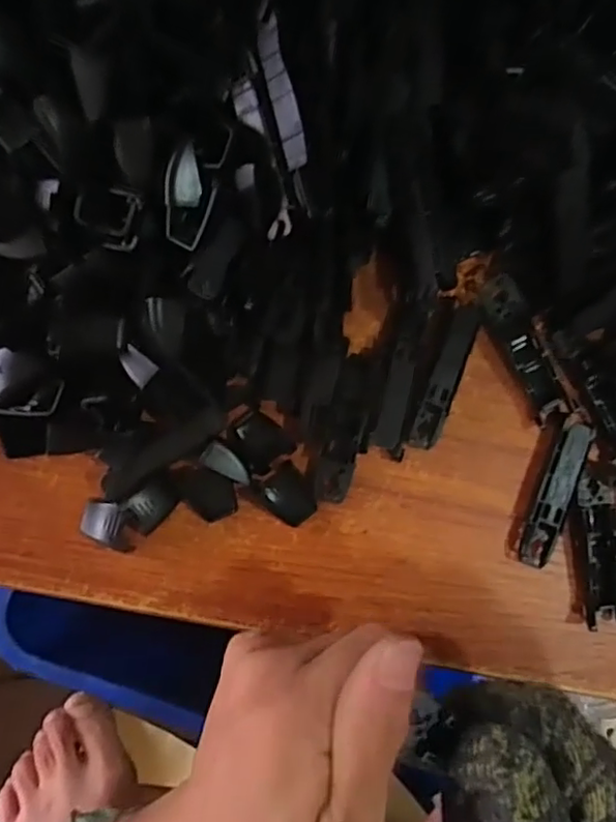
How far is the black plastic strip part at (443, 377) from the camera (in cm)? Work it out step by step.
Edges: (469, 306), (419, 448)
Physical span ≈ 6.3 cm
Span in the image = √((469 − 419)² + (448 − 306)²) = 151 px
Focal length ≈ 620 px
Depth = focal length × physical span ÷ span in the image = 620 × 6.3 ÷ 151 = 25.9 cm
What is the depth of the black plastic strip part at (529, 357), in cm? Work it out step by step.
Edges: (489, 276), (550, 416)
Physical span ≈ 6.4 cm
Span in the image = √((550 − 489)² + (416 − 276)²) = 153 px
Depth = focal length × physical span ÷ span in the image = 620 × 6.4 ÷ 153 = 25.9 cm
